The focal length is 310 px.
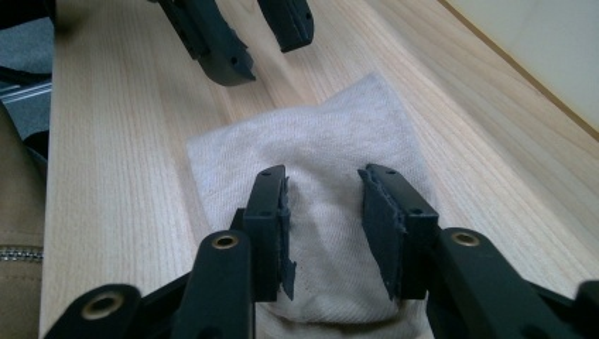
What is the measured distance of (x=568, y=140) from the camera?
13.6 cm

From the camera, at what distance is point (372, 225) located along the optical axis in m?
0.085

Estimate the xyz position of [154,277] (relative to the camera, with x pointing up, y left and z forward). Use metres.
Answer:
(-0.040, 0.053, 0.113)

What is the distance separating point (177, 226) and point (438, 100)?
0.134 m

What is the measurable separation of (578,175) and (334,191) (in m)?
0.110

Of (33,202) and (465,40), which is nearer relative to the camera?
(33,202)

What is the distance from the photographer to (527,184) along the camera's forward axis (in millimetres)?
125

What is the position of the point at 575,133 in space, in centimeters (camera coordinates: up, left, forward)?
(1.6, -12.5, 13.8)

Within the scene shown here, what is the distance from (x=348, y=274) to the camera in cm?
8.9

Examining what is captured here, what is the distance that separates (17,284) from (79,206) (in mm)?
38

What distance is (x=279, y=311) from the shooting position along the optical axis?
3.48 inches

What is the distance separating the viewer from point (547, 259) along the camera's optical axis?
10.9 cm

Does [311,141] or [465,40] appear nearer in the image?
[311,141]

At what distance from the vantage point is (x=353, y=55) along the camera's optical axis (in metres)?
0.173

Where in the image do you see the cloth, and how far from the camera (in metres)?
(318, 154), 0.096 metres

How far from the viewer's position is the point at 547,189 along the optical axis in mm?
124

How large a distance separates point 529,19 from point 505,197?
3.46 inches

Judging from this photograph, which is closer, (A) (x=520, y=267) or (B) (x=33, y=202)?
(A) (x=520, y=267)
